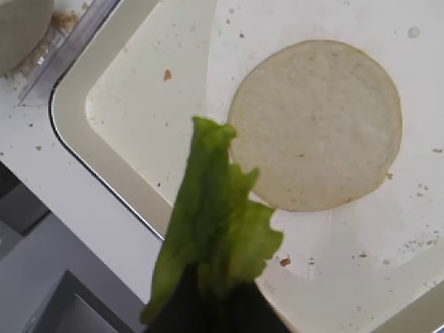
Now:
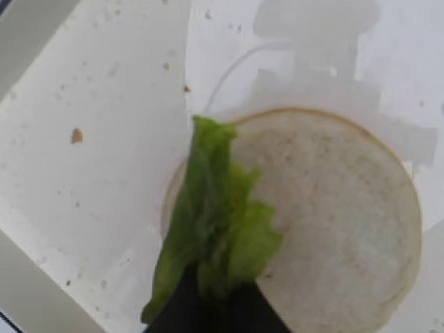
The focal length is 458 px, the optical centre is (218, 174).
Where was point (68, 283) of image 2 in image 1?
[159, 185]
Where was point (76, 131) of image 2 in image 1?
[167, 71]
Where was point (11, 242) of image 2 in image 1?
[119, 157]
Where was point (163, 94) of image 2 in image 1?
[226, 40]
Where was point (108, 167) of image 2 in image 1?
[189, 95]
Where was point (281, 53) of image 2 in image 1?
[303, 5]
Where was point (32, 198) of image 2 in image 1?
[135, 123]
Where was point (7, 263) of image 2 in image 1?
[118, 170]
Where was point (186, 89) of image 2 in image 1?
[241, 36]
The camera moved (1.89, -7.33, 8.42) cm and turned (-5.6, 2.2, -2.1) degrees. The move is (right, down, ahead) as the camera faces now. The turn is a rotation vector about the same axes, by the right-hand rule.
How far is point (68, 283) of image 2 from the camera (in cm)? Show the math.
In image 1: (159, 185)
Lens distortion: small
Corrected for the turn = (159, 185) rotated by (5.6, -2.2, 2.1) degrees = (141, 138)
Shift in y = 138 - 283 = -145 px
Pixels from centre = 138 - 174 = -36 px
Depth = (focal length * move down - pixels from centre * move ahead) / shift = (458 * (-7.33) - (-36) * 8.42) / (-145) = (-3357.14 - (-303.12)) / (-145) = -3054.02 / (-145) = 21.1 cm
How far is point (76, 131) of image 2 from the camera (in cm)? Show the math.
In image 1: (167, 71)
Lens distortion: small
Corrected for the turn = (167, 71) rotated by (5.6, -2.2, 2.1) degrees = (152, 20)
Shift in y = 20 - 131 = -111 px
Pixels from centre = 20 - 174 = -154 px
Depth = (focal length * move down - pixels from centre * move ahead) / shift = (458 * (-7.33) - (-154) * 8.42) / (-111) = (-3357.14 - (-1296.68)) / (-111) = -2060.46 / (-111) = 18.6 cm
